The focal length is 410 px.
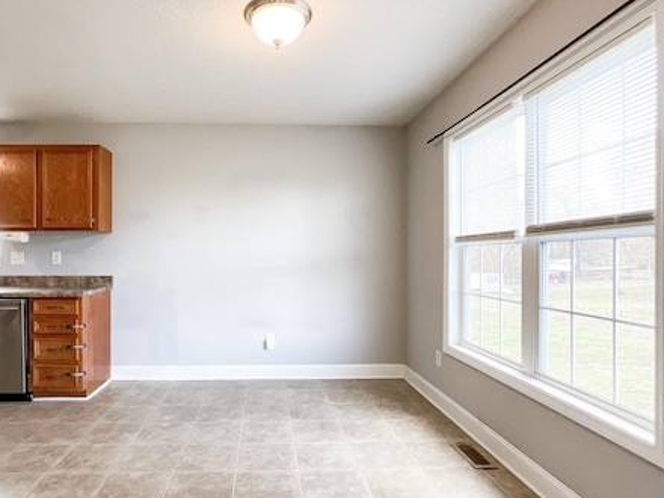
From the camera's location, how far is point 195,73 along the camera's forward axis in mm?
2690

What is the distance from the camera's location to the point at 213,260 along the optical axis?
3.78 m

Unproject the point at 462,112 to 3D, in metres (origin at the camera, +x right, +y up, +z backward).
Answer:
(0.87, 0.94, -2.96)

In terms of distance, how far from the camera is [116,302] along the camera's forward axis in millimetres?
3619

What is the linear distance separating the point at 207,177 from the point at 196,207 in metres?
0.31

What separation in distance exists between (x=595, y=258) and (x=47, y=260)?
4.14 m

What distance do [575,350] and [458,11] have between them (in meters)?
1.75

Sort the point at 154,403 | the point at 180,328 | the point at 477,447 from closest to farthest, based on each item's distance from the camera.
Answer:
1. the point at 477,447
2. the point at 154,403
3. the point at 180,328

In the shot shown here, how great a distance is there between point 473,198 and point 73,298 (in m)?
3.09

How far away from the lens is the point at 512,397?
2.37 metres

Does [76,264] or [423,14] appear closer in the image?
[423,14]

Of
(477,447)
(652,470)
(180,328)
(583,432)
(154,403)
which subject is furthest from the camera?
(180,328)

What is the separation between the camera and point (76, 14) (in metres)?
1.93

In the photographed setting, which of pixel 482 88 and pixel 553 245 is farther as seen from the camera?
pixel 482 88

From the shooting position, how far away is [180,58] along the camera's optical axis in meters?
2.47

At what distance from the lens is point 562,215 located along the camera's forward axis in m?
2.09

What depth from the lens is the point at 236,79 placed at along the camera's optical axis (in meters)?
2.83

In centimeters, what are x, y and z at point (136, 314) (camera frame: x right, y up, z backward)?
(-188, -63, -364)

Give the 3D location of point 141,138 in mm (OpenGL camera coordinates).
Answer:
(-1849, 1066, -3662)

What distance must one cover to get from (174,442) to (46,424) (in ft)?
3.30

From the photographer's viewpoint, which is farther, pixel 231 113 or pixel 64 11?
pixel 231 113

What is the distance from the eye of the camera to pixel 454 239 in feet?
10.3

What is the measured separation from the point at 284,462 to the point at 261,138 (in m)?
2.81
